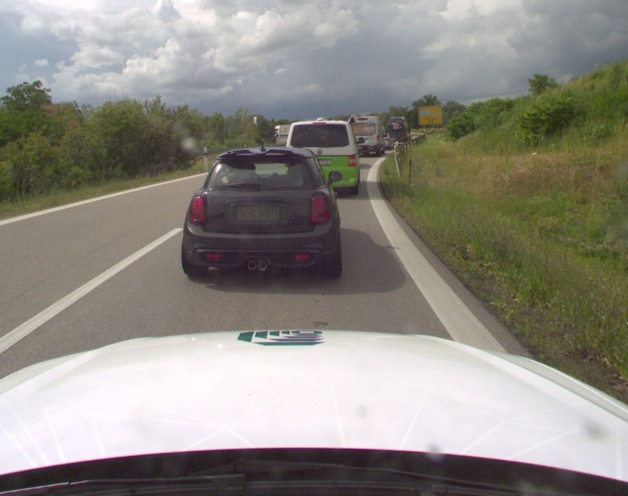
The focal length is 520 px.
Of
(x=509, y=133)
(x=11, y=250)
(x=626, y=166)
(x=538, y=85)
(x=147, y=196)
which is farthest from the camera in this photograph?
(x=538, y=85)

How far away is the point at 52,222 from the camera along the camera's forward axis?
930 centimetres

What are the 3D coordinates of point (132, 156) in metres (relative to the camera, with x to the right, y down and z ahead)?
(-10.96, -5.36, 29.75)

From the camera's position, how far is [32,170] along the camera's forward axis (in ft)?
66.9

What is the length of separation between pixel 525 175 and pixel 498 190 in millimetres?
835

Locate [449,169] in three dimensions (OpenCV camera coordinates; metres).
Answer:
(5.26, -3.14, 20.73)

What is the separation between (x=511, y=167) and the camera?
596 inches

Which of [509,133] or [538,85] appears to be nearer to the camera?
[509,133]

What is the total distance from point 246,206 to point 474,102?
73101mm

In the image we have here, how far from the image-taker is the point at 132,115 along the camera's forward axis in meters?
27.8

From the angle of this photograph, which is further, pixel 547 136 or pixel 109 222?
pixel 547 136

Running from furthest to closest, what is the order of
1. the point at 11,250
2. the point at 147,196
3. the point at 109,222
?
the point at 147,196 → the point at 109,222 → the point at 11,250

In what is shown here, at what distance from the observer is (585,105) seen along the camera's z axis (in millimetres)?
23851

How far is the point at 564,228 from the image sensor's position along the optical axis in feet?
30.6

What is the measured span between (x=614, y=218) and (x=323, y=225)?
5.38m

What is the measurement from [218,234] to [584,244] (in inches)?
234

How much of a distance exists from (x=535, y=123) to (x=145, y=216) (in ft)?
66.6

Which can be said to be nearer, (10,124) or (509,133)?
(509,133)

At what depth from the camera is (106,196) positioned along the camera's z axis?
13709 millimetres

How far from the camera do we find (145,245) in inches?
290

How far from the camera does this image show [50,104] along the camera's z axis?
6754 centimetres

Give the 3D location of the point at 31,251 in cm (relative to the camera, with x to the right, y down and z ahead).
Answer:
(-392, 4, 702)

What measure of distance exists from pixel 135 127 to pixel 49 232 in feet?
64.2
